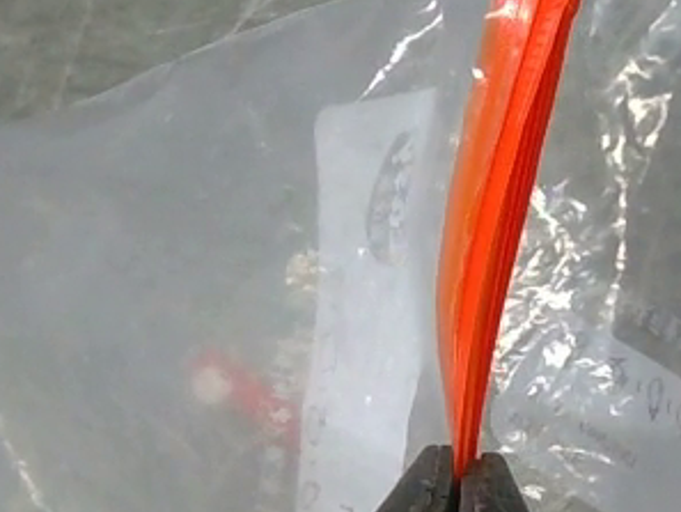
| lens-to-spot at (47, 343) distance | 40.2 centimetres |
| the spot at (473, 448) distance from viewpoint | 13.2 centimetres |
| viewer distance to the spot at (604, 377) | 29.3 centimetres |
| the spot at (533, 503) distance from lens | 29.1 centimetres |
| far object the spot at (186, 72) vs the spot at (663, 184) | the spot at (186, 72) |
| the spot at (312, 501) distance from viewpoint | 32.6 centimetres |
| the spot at (312, 501) to the spot at (533, 503) dist | 8.2 centimetres |
| the spot at (473, 448) ↔ the spot at (186, 72) distance | 31.1 centimetres |
